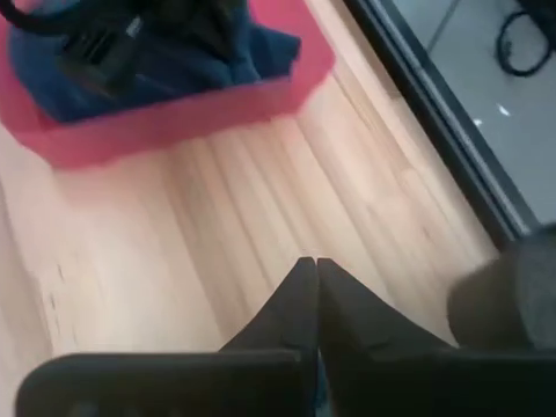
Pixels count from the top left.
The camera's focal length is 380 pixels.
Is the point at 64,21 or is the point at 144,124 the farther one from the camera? the point at 144,124
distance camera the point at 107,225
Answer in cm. approx. 29.4 centimeters
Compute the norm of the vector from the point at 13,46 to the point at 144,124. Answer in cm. approx. 11.8 centimeters
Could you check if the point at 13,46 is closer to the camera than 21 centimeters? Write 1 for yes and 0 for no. 0
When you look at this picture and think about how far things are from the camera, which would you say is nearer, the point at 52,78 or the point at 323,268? the point at 323,268
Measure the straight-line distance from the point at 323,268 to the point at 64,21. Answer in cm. approx. 21.6 centimeters
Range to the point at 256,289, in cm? approx. 30.1 centimeters
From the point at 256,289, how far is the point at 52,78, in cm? approx. 22.7 centimeters
